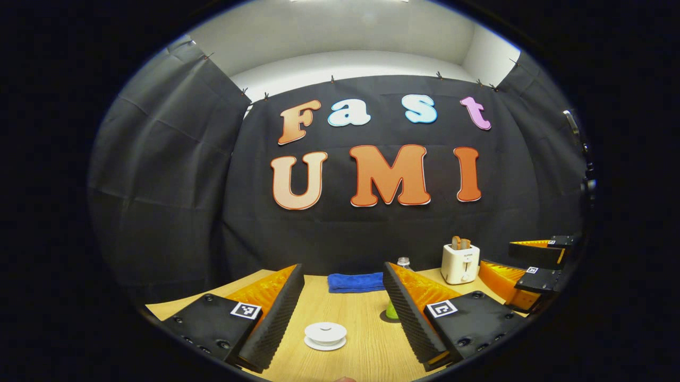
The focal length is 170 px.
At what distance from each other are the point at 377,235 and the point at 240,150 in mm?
1064

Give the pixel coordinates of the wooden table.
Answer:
(366, 345)

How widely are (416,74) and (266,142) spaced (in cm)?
134.4

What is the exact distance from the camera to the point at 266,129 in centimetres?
105.2

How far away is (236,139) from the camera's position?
1024 millimetres

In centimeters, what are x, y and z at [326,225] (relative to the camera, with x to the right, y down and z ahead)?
(-7.0, 18.1, 82.2)

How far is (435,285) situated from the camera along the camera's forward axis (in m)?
0.088

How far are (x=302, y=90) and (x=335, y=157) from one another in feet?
2.484

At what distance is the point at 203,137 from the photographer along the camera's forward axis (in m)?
0.680

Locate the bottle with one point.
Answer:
(402, 262)

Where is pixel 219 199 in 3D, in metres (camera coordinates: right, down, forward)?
(-0.722, 0.046, 0.825)

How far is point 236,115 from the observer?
99.3cm

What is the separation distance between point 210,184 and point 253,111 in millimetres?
790

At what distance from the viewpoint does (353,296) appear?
55.6 centimetres

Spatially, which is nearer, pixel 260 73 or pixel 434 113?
pixel 434 113

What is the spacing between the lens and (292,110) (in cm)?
103.4

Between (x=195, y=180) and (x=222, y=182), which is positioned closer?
(x=195, y=180)

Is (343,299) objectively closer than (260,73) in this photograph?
Yes

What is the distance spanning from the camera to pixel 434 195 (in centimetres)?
72.7

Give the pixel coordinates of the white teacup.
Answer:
(325, 335)

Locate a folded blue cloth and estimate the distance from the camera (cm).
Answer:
[355, 282], 64.5 cm
